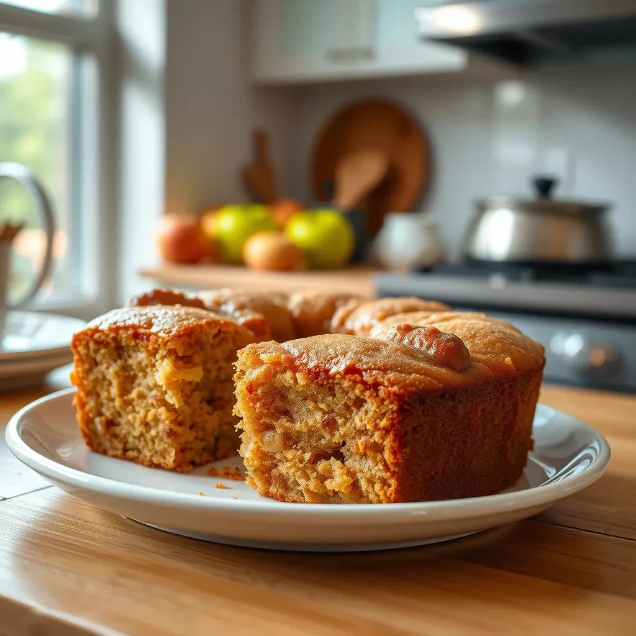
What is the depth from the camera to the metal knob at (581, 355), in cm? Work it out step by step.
Edges: (550, 340), (618, 368)
Actual size across the view ≈ 17.8 cm
Apparent size = √((618 − 550)² + (368 − 340)²) = 74 px
Focal length ≈ 810 px
Depth = focal length × actual size ÷ apparent size = 810 × 17.8 ÷ 74 = 194.8 cm
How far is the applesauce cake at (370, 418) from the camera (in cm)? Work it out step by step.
Edges: (234, 406), (536, 406)
Actual size across the view ≈ 27.5 cm
Apparent size = 536 − 234 = 302 px
Depth = focal length × actual size ÷ apparent size = 810 × 27.5 ÷ 302 = 73.8 cm
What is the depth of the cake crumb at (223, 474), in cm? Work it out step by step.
Edges: (206, 472), (244, 474)
Actual size across the view ≈ 4.0 cm
Apparent size = √((244 − 206)² + (474 − 472)²) = 38 px
Depth = focal length × actual size ÷ apparent size = 810 × 4.0 ÷ 38 = 85.3 cm
